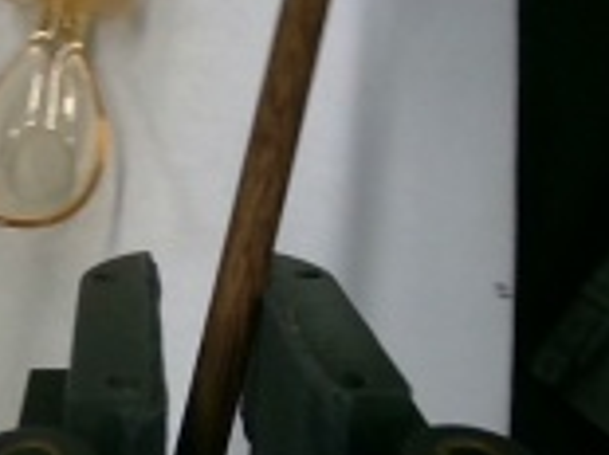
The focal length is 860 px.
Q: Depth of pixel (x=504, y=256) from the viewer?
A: around 172mm
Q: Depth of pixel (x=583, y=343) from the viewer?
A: around 242mm
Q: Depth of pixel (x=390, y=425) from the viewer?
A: around 76mm
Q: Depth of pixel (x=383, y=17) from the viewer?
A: around 182mm
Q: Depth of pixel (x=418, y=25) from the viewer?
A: around 183mm
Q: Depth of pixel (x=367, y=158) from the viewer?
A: around 174mm
